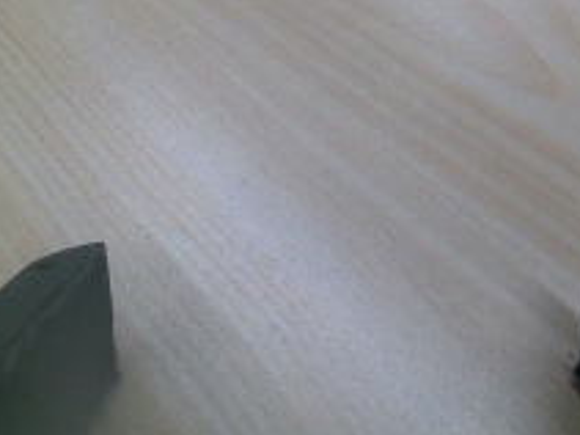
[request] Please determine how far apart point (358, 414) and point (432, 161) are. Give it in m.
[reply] About 0.054 m.
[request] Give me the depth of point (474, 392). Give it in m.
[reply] About 0.099 m.
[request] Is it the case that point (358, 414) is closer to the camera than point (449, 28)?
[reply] Yes.
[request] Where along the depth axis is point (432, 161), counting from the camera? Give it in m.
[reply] About 0.123 m.
